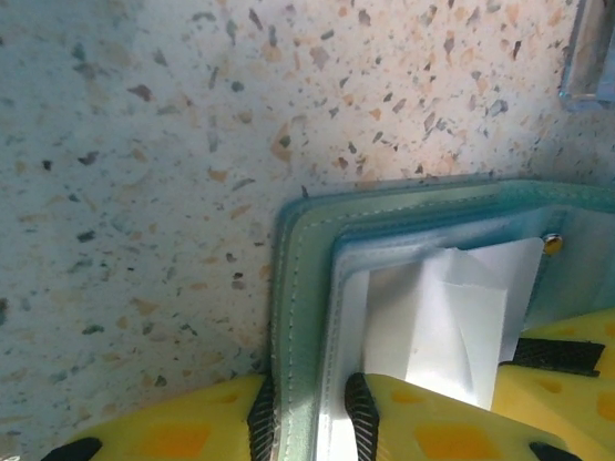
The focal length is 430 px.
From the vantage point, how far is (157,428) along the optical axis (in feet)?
0.22

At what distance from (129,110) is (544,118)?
0.10 meters

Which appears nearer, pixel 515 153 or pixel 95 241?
pixel 95 241

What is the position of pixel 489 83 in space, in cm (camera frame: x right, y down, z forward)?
(3.8, -3.1, 9.0)

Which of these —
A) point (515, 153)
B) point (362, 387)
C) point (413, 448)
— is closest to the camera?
point (413, 448)

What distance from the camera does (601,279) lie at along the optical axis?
0.12 metres

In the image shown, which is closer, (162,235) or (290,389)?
(162,235)

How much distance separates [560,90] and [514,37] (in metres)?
0.03

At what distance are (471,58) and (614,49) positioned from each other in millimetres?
43

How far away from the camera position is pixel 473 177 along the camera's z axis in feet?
0.33

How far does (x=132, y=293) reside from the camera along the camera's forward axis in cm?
6.8

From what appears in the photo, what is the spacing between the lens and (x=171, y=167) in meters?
0.06

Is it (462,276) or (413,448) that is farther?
(462,276)

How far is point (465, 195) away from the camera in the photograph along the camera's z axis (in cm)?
9.6

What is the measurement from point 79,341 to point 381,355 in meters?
0.06

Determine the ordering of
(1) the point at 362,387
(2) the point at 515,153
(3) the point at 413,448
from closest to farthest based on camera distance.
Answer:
(3) the point at 413,448 < (1) the point at 362,387 < (2) the point at 515,153

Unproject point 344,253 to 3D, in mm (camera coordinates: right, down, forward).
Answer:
(7, 4, 78)

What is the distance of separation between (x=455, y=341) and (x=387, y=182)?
0.04 meters

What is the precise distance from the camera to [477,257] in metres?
0.09

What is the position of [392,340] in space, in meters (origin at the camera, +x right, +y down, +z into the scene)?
(0.018, 0.024, 0.092)

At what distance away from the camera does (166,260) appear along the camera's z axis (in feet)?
0.22

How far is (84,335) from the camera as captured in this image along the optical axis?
66 millimetres

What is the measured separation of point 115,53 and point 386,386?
70 millimetres
